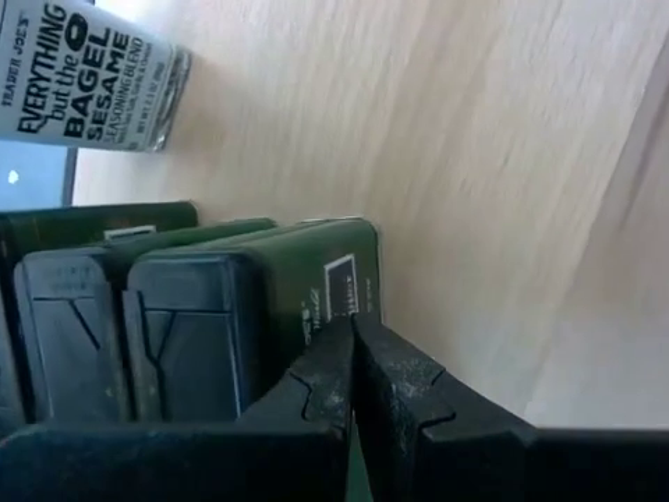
More than 9.4 cm between the camera and pixel [223, 116]? Answer yes or no.
Yes
From this vantage point, how far off is pixel [50, 142]? Tell me briefly.
That's 12.9 cm.
Pixel [74, 338] is how far from the camera? Tell me briefly.
I'd say 10.0 cm.
